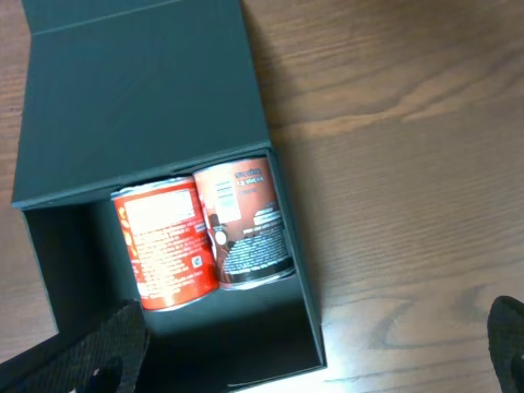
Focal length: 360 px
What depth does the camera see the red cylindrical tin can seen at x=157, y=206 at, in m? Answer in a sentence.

The distance between the lens and the red cylindrical tin can seen at x=157, y=206 is 0.279 m.

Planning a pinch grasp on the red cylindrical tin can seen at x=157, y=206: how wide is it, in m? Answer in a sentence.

The breadth of the red cylindrical tin can seen at x=157, y=206 is about 0.062 m.

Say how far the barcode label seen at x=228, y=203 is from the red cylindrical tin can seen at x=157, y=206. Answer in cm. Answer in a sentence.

The segment joining the barcode label seen at x=228, y=203 and the red cylindrical tin can seen at x=157, y=206 has a length of 5.6 cm.

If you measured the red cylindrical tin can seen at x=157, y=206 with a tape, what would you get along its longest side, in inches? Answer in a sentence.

The physical length of the red cylindrical tin can seen at x=157, y=206 comes to roughly 3.9 in.

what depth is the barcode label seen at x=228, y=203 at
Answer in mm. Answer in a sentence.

From the lens, the barcode label seen at x=228, y=203 is about 279 mm away.

